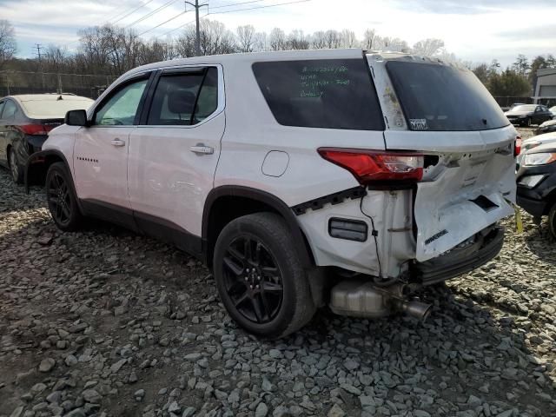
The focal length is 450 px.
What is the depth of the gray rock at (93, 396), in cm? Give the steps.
Edge pixels: (82, 395), (101, 395)
Actual size ≈ 11.2 cm
Size in the image = 101 - 82 = 19 px
Depth = focal length × actual size / size in the image = 450 × 11.2 / 19 = 265.3 cm
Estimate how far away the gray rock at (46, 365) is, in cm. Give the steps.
Edge pixels: (38, 365), (54, 365)
Actual size ≈ 10.1 cm
Size in the image = 54 - 38 = 16 px
Depth = focal length × actual size / size in the image = 450 × 10.1 / 16 = 284.1 cm
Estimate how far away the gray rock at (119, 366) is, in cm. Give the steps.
Edge pixels: (111, 372), (126, 358)
Actual size ≈ 12.9 cm
Size in the image = √((126 - 111)² + (372 - 358)²) = 21 px
Depth = focal length × actual size / size in the image = 450 × 12.9 / 21 = 276.4 cm
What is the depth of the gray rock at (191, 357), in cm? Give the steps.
Edge pixels: (183, 358), (201, 355)
Actual size ≈ 11.6 cm
Size in the image = √((201 - 183)² + (358 - 355)²) = 18 px
Depth = focal length × actual size / size in the image = 450 × 11.6 / 18 = 290.0 cm
